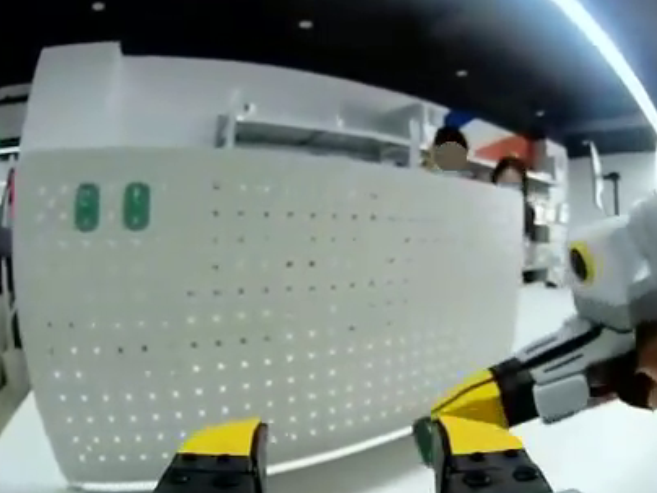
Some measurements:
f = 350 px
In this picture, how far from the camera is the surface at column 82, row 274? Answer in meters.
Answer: 0.264 m
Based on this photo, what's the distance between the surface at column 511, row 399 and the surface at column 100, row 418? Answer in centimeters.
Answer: 37.0 cm
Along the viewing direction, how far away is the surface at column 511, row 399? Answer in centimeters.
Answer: 15.8 cm
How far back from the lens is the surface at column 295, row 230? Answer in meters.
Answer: 0.358 m
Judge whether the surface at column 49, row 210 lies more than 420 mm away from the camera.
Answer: No
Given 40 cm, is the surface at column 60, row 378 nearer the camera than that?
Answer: Yes
